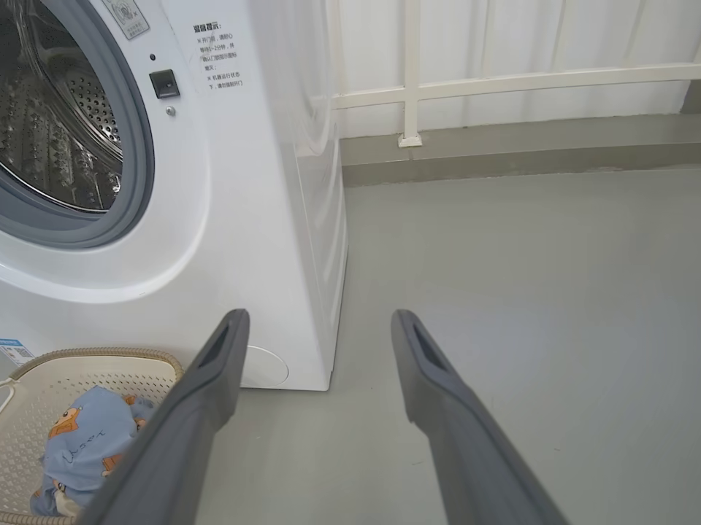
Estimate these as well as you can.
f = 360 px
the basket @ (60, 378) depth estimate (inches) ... 20.0
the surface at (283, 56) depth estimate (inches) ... 12.9
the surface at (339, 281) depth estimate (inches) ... 26.3
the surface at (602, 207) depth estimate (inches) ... 36.5
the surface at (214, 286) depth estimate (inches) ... 16.5
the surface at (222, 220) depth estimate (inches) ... 14.1
